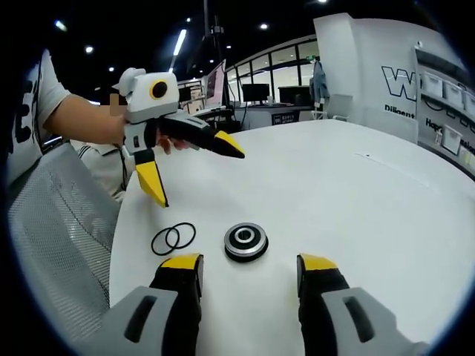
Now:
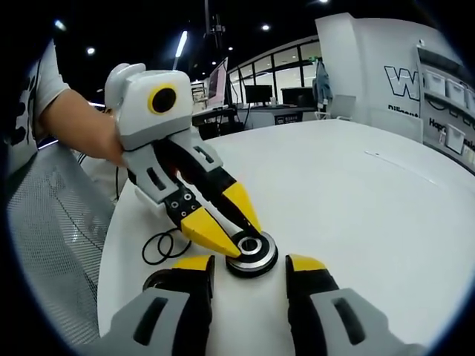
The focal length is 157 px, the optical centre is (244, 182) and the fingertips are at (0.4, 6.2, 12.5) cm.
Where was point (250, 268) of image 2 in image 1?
[244, 254]
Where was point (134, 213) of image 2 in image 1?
[142, 207]
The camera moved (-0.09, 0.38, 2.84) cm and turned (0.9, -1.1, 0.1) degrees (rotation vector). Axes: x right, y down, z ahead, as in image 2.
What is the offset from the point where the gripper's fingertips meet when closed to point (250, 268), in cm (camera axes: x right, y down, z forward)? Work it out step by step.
Same point in image 1: (244, 254)
Lens distortion: too large to triangulate
Depth ~ 10.5 cm
Right of the camera ~ 0.5 cm
Down from the camera ~ 6.5 cm
From the fingertips = (right, down, depth) - fingertips = (0.5, 6.5, 10.5) - (0.4, 6.2, 12.5) = (0.1, 0.3, -2.0) cm
Between the fingers? yes
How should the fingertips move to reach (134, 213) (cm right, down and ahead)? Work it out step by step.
Same point in image 1: (142, 207)
Lens distortion: too large to triangulate
Depth ~ 20.7 cm
Right of the camera ~ -17.8 cm
Down from the camera ~ 5.1 cm
From the fingertips = (right, down, depth) - fingertips = (-17.8, 5.1, 20.7) - (0.4, 6.2, 12.5) = (-18.2, -1.1, 8.2) cm
Between the fingers? no
